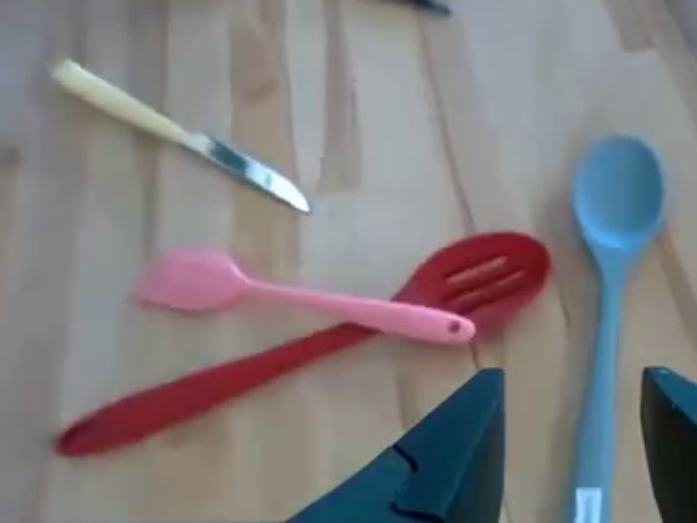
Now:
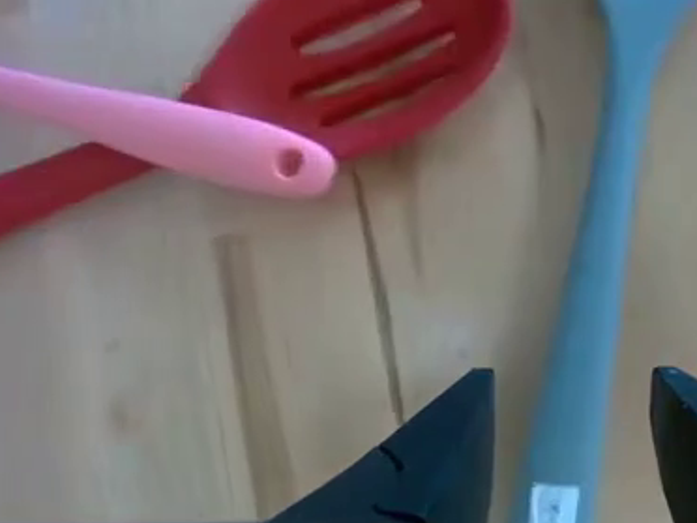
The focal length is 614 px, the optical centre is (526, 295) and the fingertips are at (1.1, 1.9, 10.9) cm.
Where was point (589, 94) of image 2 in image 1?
[591, 300]
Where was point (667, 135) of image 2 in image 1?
[633, 319]
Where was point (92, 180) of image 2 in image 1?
[341, 341]
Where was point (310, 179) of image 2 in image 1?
[462, 335]
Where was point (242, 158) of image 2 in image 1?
[428, 325]
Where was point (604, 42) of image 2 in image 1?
[597, 275]
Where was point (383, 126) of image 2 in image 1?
[488, 314]
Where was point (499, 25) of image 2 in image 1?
[545, 266]
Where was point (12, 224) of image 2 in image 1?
[297, 365]
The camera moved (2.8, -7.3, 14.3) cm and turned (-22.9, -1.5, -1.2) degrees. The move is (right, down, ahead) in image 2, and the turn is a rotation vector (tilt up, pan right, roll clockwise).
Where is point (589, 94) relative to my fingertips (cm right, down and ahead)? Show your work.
In image 1: (591, 300)
Lens distortion: small
Corrected for the turn = (591, 300) rotated by (22.9, 1.5, 1.2) degrees = (616, 43)
Disparity in y = 43 − 94 = -51 px
Pixels from centre = 43 − 295 = -252 px
Depth = (focal length × move down − pixels from centre × move ahead) / disparity = (614 × (-7.3) − (-252) × 14.3) / (-51) = (-4482.2 − (-3603.6)) / (-51) = -878.6 / (-51) = 17.2 cm
Right of the camera = (x − centre x) × depth / focal length = (589 − 526) × 17.2 / 614 = 1.8 cm
Down from the camera = (y − centre y) × depth / focal length = (94 − 295) × 17.2 / 614 = -5.6 cm
Offset = (right, down, depth) − fingertips = (1.8, -5.6, 17.2) − (1.1, 1.9, 10.9) = (0.7, -7.5, 6.3) cm
Is that point where the fingertips would close? no
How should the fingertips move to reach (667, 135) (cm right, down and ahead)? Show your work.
In image 1: (633, 319)
Lens distortion: small
Corrected for the turn = (633, 319) rotated by (22.9, 1.5, 1.2) degrees = (660, 66)
Disparity in y = 66 − 135 = -69 px
Pixels from centre = 66 − 295 = -229 px
Depth = (focal length × move down − pixels from centre × move ahead) / disparity = (614 × (-7.3) − (-229) × 14.3) / (-69) = (-4482.2 − (-3274.7)) / (-69) = -1207.5 / (-69) = 17.5 cm
Right of the camera = (x − centre x) × depth / focal length = (667 − 526) × 17.5 / 614 = 4.0 cm
Down from the camera = (y − centre y) × depth / focal length = (135 − 295) × 17.5 / 614 = -4.6 cm
Offset = (right, down, depth) − fingertips = (4.0, -4.6, 17.5) − (1.1, 1.9, 10.9) = (2.9, -6.5, 6.6) cm
Is that point where the fingertips would close? no
